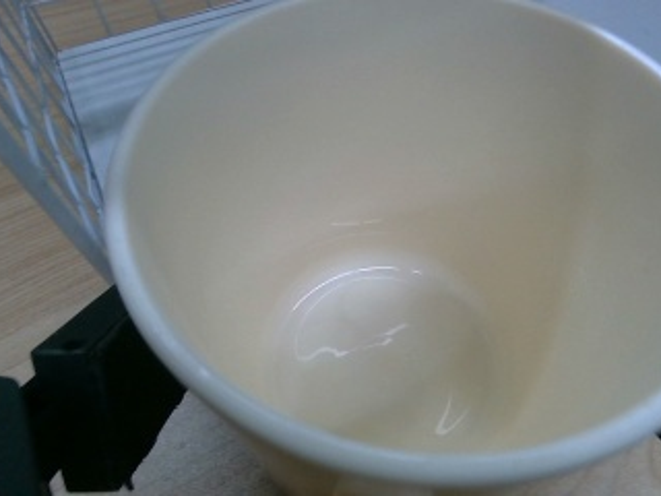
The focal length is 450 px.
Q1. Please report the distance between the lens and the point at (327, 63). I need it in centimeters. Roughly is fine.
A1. 10 centimeters

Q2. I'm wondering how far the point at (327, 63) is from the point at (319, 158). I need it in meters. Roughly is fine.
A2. 0.02 meters

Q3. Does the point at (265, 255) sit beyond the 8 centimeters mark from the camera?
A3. Yes

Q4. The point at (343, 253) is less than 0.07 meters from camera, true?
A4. No

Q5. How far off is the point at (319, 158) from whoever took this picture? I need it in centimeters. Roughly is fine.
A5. 11 centimeters

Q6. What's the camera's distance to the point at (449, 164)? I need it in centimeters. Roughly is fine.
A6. 11 centimeters

